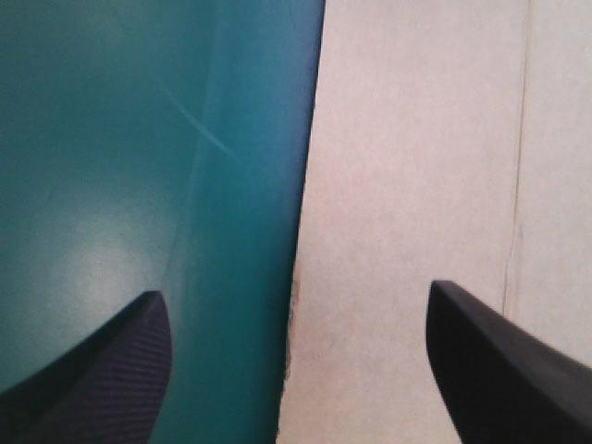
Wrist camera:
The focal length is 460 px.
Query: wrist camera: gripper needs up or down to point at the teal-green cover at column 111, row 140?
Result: up
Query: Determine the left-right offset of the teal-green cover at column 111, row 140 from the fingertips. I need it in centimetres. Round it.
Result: 9 left
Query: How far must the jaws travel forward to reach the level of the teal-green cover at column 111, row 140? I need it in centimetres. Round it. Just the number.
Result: 11
